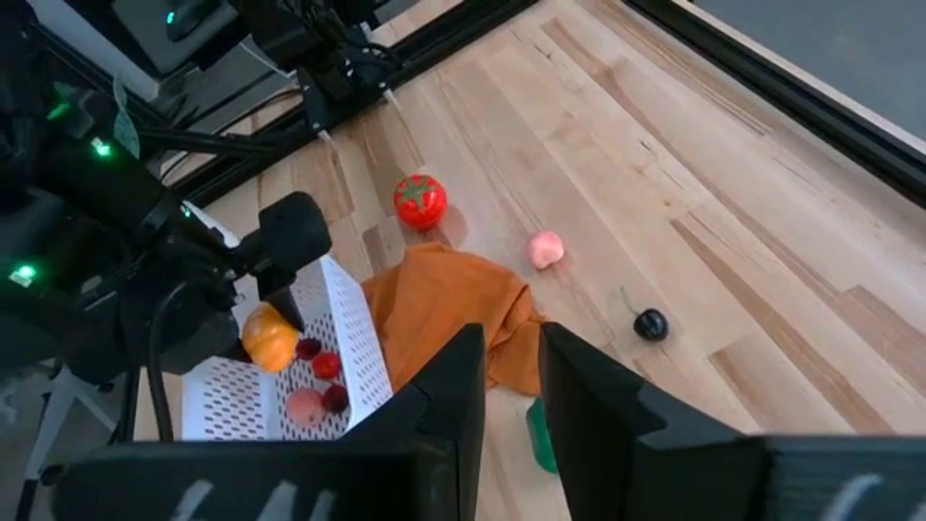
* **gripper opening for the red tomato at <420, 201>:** 0.052 metres
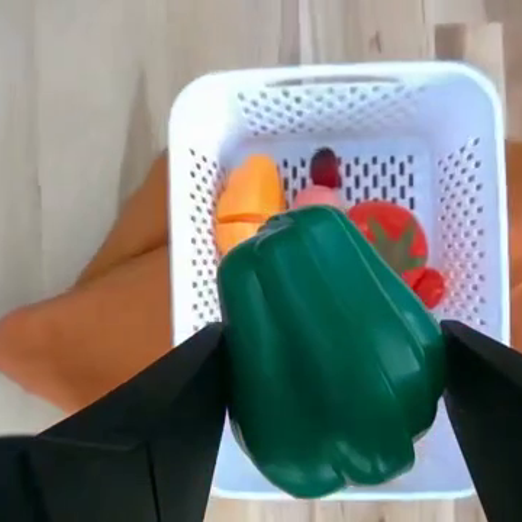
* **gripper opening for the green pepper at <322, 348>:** 0.041 metres
